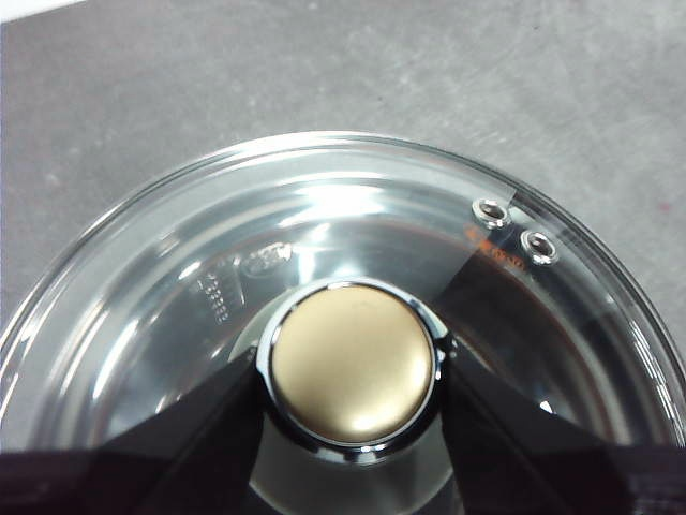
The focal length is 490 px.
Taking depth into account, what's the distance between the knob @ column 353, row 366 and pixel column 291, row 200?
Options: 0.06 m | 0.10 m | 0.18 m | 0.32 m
0.10 m
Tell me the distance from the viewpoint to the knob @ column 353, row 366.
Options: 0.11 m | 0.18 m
0.11 m
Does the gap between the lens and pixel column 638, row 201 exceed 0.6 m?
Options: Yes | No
No
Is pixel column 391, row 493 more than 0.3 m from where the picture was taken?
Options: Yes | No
No
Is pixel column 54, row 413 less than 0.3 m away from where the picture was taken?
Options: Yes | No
Yes
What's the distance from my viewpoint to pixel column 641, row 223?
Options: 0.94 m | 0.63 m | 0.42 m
0.42 m
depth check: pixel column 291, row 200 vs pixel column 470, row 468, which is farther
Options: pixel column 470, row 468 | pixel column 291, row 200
pixel column 291, row 200
